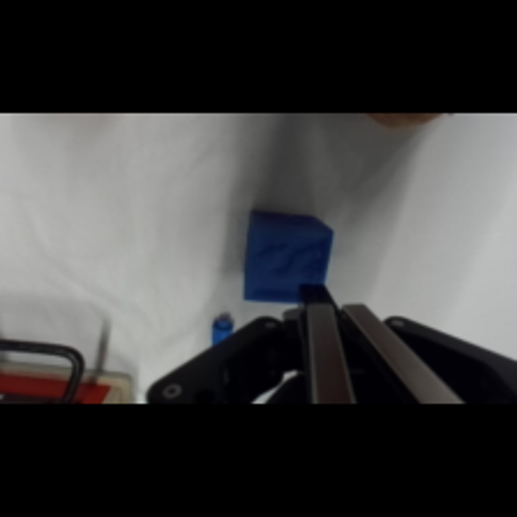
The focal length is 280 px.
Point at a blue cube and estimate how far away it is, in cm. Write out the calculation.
Location: (287, 252)
Edges: (248, 255), (326, 262)
Span in pixels = √((326 - 248)² + (262 - 255)²) = 78 px
True span ≈ 5.2 cm
Distance from the camera = focal length × true span / span in pixels = 280 × 5.2 / 78 = 18.7 cm
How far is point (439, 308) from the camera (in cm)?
25.5
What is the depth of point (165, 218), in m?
0.221
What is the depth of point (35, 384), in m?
0.242
